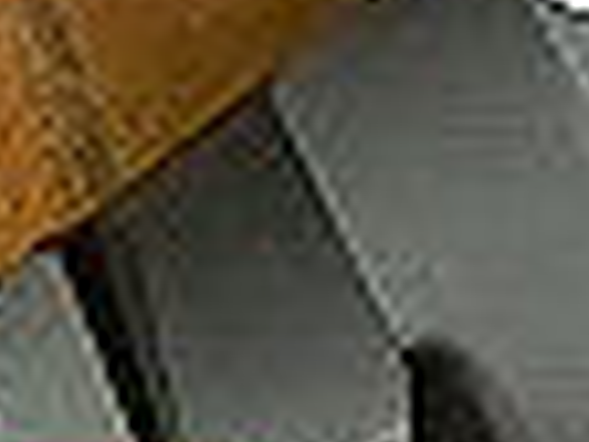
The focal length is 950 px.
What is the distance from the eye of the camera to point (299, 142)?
550mm

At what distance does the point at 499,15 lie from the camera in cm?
50.2

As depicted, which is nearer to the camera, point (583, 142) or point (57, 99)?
point (583, 142)

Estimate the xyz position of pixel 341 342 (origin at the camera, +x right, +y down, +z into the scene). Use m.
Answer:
(0.027, 0.071, 0.564)

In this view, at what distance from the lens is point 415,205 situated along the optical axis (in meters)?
0.52

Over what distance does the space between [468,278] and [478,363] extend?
0.04m

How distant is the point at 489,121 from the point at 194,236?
0.21 metres

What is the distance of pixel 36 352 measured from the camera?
0.65m

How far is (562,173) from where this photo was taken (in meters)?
0.49

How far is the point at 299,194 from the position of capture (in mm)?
592

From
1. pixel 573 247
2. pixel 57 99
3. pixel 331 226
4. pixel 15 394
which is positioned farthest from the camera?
pixel 57 99

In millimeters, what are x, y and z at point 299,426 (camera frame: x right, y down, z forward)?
(3, 125, 577)

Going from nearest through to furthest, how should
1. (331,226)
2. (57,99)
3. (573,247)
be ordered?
(573,247), (331,226), (57,99)

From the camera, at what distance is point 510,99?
0.50m

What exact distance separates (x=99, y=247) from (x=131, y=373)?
3.96 inches

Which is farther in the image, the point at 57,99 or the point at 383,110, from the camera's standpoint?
the point at 57,99

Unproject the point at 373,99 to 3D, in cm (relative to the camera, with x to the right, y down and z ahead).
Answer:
(4.0, -6.3, 53.0)

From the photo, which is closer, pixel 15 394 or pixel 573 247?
pixel 573 247

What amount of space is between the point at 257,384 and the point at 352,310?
8.2 centimetres

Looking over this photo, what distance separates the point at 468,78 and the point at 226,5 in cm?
41.5

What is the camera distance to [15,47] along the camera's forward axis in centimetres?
97.4

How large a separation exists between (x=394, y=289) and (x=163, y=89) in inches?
18.01

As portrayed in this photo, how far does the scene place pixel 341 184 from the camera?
53.5 centimetres
